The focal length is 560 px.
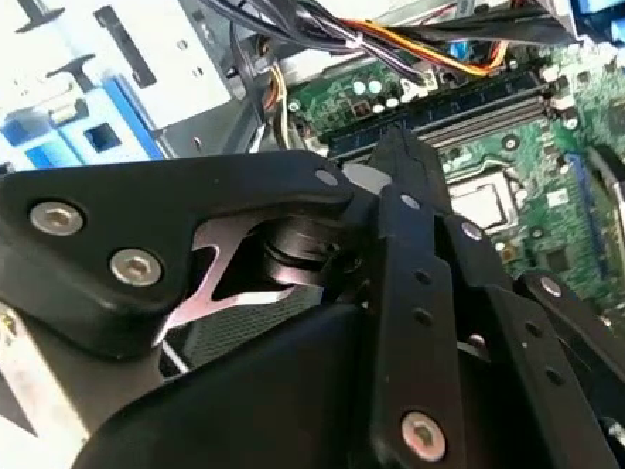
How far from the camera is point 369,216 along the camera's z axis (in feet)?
0.383

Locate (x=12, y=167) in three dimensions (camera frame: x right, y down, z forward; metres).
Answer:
(-0.111, -0.025, 0.216)

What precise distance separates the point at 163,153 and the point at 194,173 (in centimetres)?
11.9

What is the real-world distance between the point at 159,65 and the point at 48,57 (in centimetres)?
3.5

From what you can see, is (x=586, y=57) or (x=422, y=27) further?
(x=586, y=57)

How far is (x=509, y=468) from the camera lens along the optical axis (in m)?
0.074

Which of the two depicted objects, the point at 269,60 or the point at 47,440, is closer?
the point at 47,440

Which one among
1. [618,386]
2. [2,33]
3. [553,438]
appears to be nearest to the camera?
[553,438]

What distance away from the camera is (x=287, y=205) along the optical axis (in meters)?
0.105

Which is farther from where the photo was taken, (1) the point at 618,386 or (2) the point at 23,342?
(1) the point at 618,386

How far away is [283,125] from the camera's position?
34.9 cm

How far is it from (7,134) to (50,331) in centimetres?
15.6

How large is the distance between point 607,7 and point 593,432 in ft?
0.494

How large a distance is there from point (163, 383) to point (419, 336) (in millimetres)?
35

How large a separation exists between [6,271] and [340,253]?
0.197ft

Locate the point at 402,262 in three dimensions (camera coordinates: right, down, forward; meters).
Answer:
(0.015, 0.005, 0.093)

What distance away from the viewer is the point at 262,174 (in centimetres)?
10.6

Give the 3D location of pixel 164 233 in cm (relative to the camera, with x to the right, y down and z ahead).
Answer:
(-2.1, 0.0, 8.3)

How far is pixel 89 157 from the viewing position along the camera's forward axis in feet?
0.668

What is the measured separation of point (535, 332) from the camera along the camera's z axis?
0.303ft

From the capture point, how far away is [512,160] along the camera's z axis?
351 millimetres

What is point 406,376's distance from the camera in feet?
0.234

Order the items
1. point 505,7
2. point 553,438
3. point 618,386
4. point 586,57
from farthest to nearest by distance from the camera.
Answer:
point 586,57 → point 505,7 → point 618,386 → point 553,438
